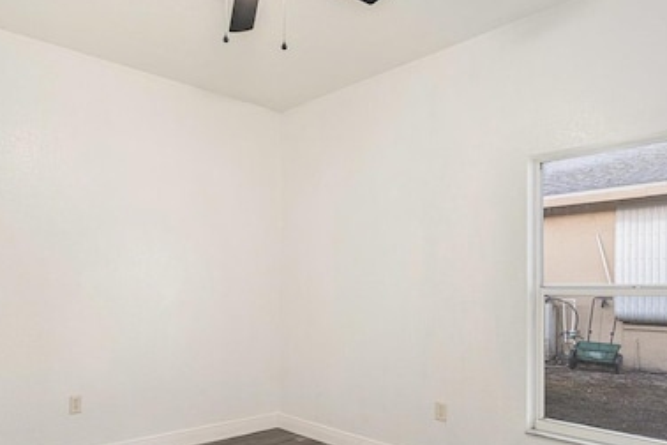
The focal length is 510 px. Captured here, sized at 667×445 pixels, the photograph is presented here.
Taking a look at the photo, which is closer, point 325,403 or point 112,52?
point 112,52

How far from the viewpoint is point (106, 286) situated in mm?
3268

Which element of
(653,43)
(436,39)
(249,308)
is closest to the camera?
(653,43)

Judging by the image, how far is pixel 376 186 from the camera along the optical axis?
3883 mm

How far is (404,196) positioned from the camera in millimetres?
3718

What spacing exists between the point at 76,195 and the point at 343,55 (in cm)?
199

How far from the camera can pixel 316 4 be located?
2935 millimetres

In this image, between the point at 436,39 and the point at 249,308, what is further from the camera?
the point at 249,308

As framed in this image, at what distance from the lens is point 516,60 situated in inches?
131

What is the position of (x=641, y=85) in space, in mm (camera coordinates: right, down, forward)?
(1450, -638, 2892)

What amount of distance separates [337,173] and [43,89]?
218 centimetres

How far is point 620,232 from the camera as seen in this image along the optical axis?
119 inches

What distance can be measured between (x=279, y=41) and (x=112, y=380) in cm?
248

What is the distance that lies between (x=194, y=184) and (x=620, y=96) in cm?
268

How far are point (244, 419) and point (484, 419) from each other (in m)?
1.87

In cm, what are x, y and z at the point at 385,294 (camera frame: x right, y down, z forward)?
(35, 52, 374)

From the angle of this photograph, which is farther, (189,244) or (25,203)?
(189,244)

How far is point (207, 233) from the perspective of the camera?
3961 millimetres

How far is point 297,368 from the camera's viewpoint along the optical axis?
424cm

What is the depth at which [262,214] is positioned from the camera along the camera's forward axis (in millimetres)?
4408

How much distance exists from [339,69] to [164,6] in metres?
1.38

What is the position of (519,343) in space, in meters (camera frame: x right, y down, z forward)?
(1.04, 0.71, 3.13)

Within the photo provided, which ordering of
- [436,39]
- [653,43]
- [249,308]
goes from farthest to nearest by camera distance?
[249,308] → [436,39] → [653,43]
